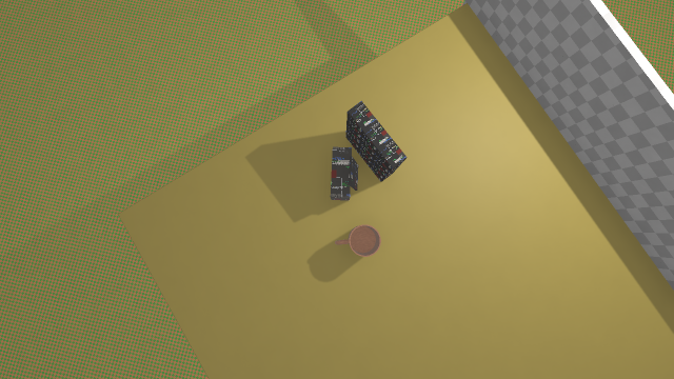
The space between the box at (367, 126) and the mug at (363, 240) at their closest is 5.1 inches.
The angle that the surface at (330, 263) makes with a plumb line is 90 degrees.
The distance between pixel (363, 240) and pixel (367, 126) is 13.5 inches.
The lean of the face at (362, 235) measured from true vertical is 90 degrees.
